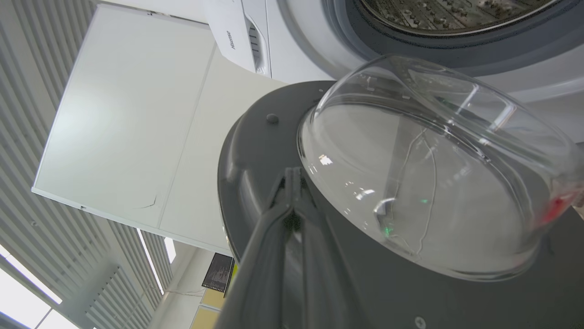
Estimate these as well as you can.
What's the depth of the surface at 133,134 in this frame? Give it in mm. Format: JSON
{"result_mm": 990}
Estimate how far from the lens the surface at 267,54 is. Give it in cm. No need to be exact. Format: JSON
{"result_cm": 44}
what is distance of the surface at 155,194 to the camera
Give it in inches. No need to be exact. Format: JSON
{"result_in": 37}
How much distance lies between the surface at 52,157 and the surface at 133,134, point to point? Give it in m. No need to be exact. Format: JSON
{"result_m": 0.39}
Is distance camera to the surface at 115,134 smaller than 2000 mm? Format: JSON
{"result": true}
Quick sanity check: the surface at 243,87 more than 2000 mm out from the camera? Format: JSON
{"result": false}
